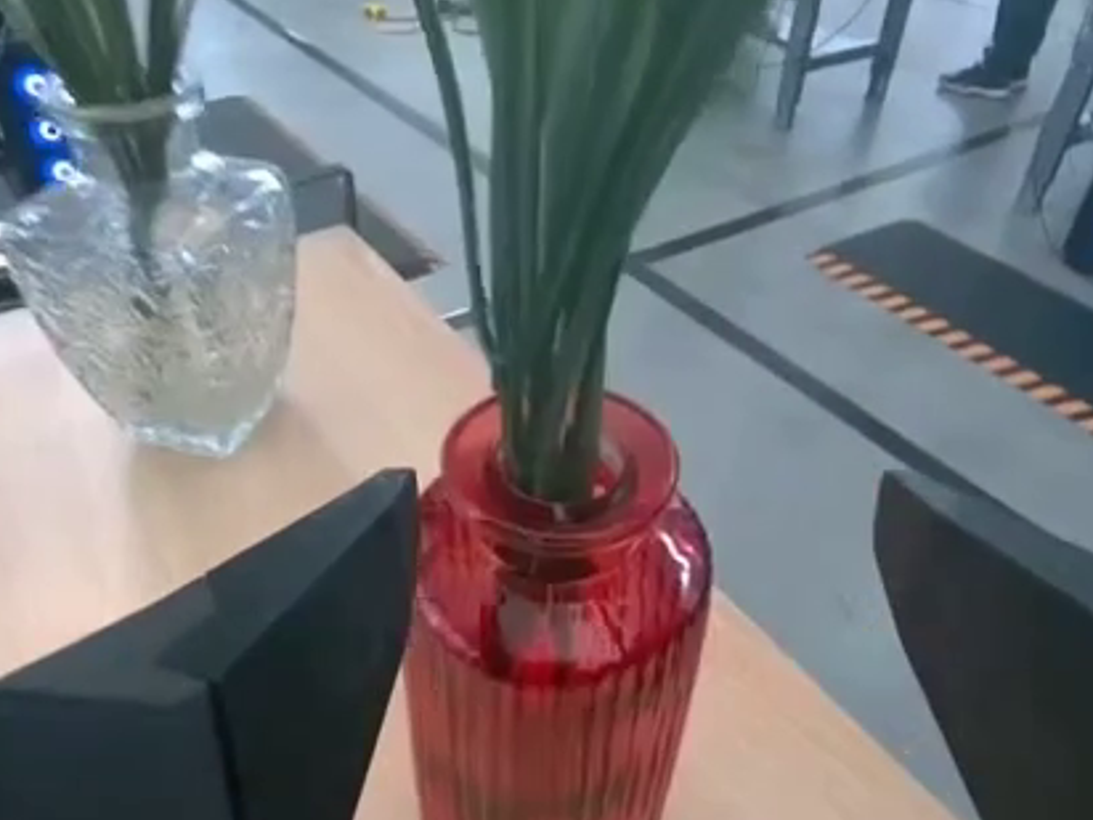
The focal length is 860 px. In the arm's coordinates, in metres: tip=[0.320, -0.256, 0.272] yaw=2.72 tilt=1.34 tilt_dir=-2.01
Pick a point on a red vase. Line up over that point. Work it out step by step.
Red vase: pixel (553, 635)
Spot straight below the gripper: (625, 676)
Offset right in the image ≈ -0.010 m
Offset up in the image ≈ 0.003 m
Image right, in the arm's axes = (cos(yaw), sin(yaw)) = (cos(2.72), sin(2.72)) = (-0.912, 0.409)
Image up, in the arm's axes = (-sin(yaw), cos(yaw)) = (-0.409, -0.912)
Move = offset right · image right + offset up · image up = -0.010 · (-0.912, 0.409) + 0.003 · (-0.409, -0.912) = (0.008, -0.007) m
New position = tip + move = (0.320, -0.256) + (0.008, -0.007) = (0.328, -0.263) m
Length of the move = √(0.008² + (-0.007)²) = 0.011 m
Lined up already (within 0.02 m)? 0.011 < 0.02, so yes
